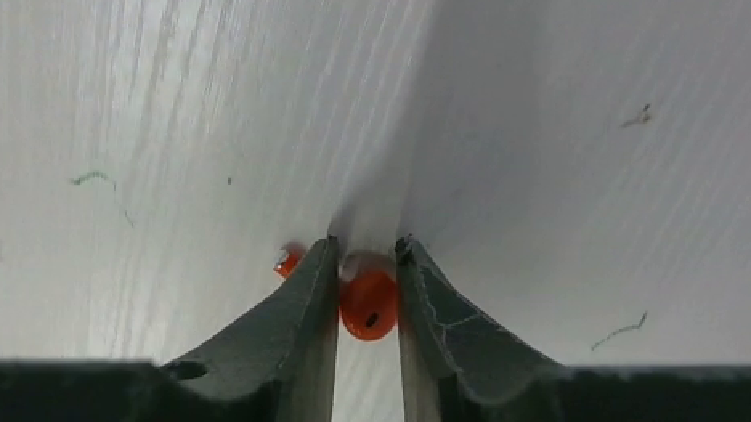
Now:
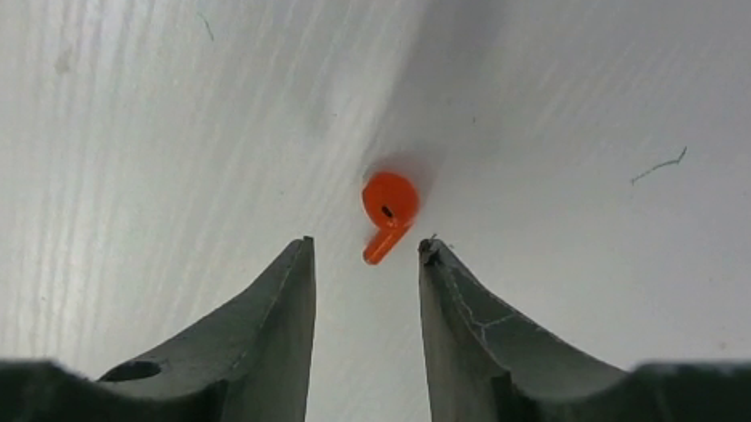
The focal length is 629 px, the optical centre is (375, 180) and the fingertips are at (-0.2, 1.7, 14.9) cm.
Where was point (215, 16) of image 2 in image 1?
[131, 205]
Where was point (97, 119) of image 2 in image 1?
[31, 298]
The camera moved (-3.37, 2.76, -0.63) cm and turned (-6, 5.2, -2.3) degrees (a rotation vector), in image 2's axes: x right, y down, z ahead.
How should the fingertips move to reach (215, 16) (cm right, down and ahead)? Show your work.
In image 1: (131, 205)
Lens distortion: small
Without the rotation = (131, 205) rotated by (6, -5.2, 2.3) degrees = (63, 127)
Parallax in x = 63 - 215 = -152 px
Pixels from centre = 63 - 375 = -312 px
Depth = (focal length · move right - pixels from centre · move ahead) / parallax = (629 · (-3.37) - (-312) · (-0.63)) / (-152) = (-2119.73 - 196.56) / (-152) = -2316.29 / (-152) = 15.2 cm
Right of the camera = (x - centre x) · depth / focal length = (215 - 375) · 15.2 / 629 = -3.9 cm
Down from the camera = (y - centre y) · depth / focal length = (16 - 180) · 15.2 / 629 = -4.0 cm
Offset = (right, down, depth) - fingertips = (-3.9, -4.0, 15.2) - (-0.2, 1.7, 14.9) = (-3.7, -5.7, 0.3) cm
Would the fingertips close on that exact spot? no
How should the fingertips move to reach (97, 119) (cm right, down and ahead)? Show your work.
In image 1: (31, 298)
Lens distortion: small
Without the rotation = (31, 298) rotated by (6, -5.2, 2.3) degrees = (-45, 220)
Parallax in x = -45 - 97 = -142 px
Pixels from centre = -45 - 375 = -420 px
Depth = (focal length · move right - pixels from centre · move ahead) / parallax = (629 · (-3.37) - (-420) · (-0.63)) / (-142) = (-2119.73 - 264.6) / (-142) = -2384.33 / (-142) = 16.8 cm
Right of the camera = (x - centre x) · depth / focal length = (97 - 375) · 16.8 / 629 = -7.4 cm
Down from the camera = (y - centre y) · depth / focal length = (119 - 180) · 16.8 / 629 = -1.6 cm
Offset = (right, down, depth) - fingertips = (-7.4, -1.6, 16.8) - (-0.2, 1.7, 14.9) = (-7.2, -3.3, 1.9) cm
Would the fingertips close on that exact spot? no
